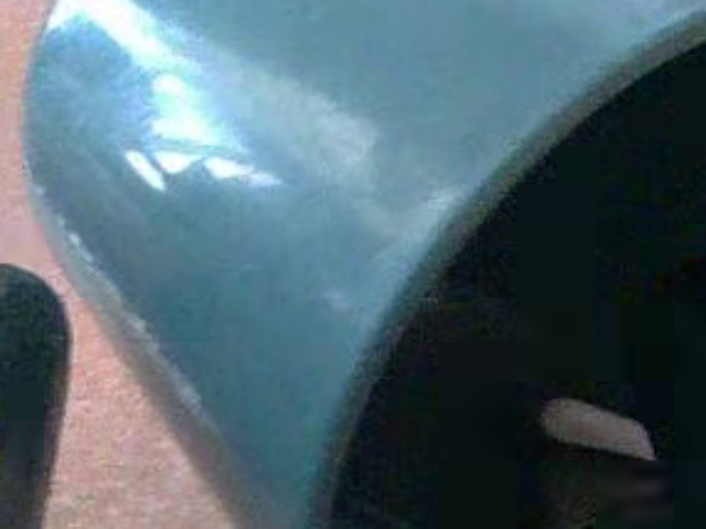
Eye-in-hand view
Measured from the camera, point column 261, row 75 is 9.0 cm away.
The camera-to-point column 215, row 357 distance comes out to 8.3 cm.
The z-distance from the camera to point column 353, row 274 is 7.3 cm.
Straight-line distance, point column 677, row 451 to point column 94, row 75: 7.2 cm.
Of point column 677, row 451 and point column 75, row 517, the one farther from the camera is point column 75, row 517.
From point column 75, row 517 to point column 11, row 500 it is 7.3 cm.
